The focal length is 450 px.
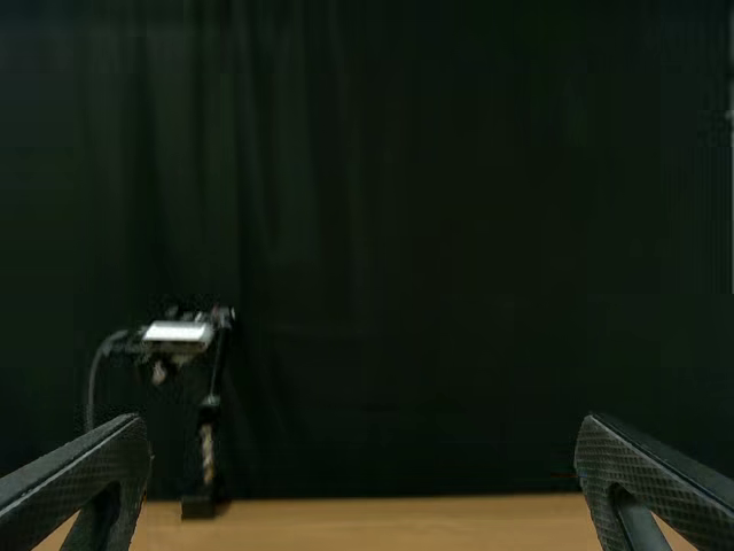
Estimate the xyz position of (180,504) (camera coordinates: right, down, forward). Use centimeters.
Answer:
(-24.9, 31.5, 61.2)

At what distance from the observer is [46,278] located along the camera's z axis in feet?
2.50

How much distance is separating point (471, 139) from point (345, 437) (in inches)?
21.65

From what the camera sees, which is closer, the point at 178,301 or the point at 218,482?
the point at 218,482

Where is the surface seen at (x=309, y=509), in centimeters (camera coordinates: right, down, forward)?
(-7.3, 33.1, 63.3)

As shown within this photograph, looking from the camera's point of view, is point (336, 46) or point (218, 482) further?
point (336, 46)

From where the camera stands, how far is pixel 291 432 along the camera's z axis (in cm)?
76.9

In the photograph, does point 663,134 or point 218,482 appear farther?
point 663,134

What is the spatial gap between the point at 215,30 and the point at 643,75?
72.0cm

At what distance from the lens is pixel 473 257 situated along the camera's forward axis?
75.0 cm

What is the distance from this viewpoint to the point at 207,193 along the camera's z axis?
0.75 m

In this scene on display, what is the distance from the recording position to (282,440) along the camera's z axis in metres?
0.77

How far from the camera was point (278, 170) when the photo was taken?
29.49 inches

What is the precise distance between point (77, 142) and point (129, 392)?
0.43 metres

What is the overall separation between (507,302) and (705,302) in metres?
0.34

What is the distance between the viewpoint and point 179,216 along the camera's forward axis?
29.73 inches

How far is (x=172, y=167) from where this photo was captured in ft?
2.47

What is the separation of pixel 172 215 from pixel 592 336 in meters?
0.74

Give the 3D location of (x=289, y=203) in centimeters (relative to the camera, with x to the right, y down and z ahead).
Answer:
(-11.8, -12.4, 75.1)

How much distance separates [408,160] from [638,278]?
436 mm

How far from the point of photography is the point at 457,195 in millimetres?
746
